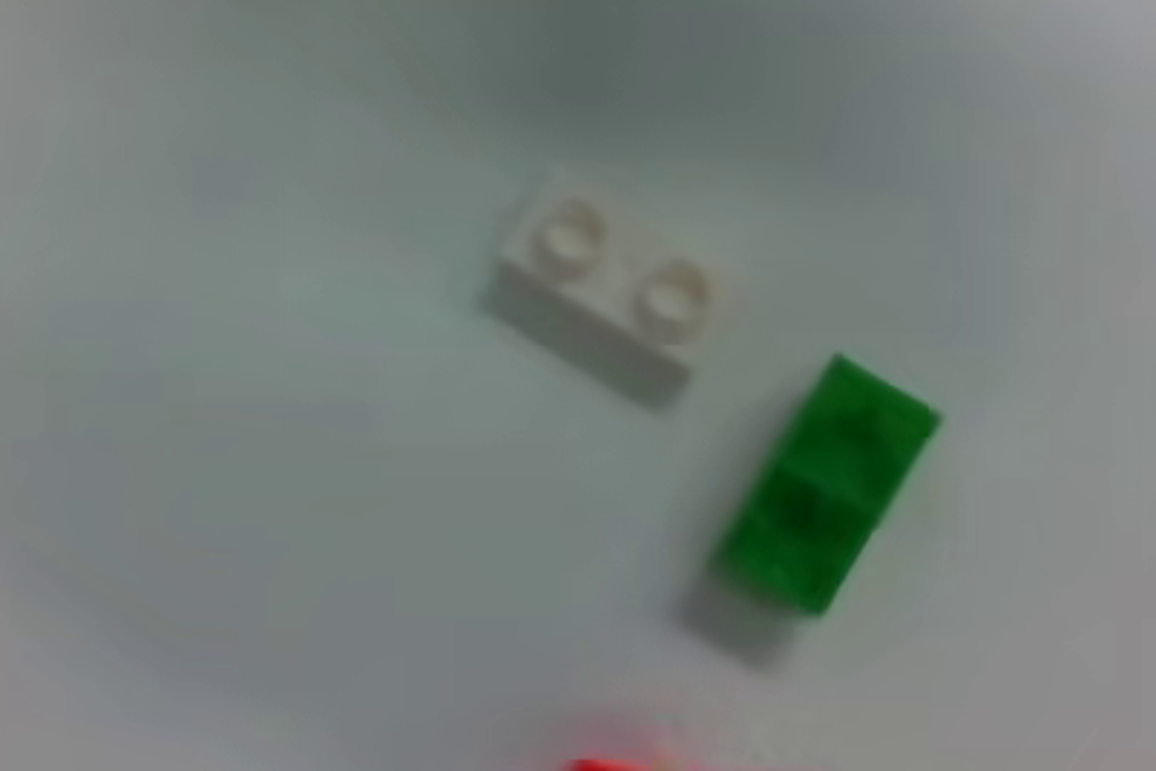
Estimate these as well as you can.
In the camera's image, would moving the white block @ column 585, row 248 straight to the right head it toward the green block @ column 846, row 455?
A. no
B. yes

B.

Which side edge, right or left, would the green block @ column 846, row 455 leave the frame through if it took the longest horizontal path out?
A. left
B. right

A.

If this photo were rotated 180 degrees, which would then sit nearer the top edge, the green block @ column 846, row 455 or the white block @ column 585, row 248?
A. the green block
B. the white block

A.

